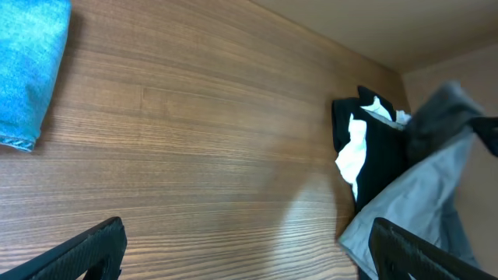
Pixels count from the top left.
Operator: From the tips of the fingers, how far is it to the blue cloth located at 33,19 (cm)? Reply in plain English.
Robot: 37.5 cm, roughly.
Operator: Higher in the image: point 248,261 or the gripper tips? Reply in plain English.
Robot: In the image, the gripper tips appear higher than point 248,261.
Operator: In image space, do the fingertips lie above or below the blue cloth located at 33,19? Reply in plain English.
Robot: In the photo, the fingertips are below the blue cloth located at 33,19.
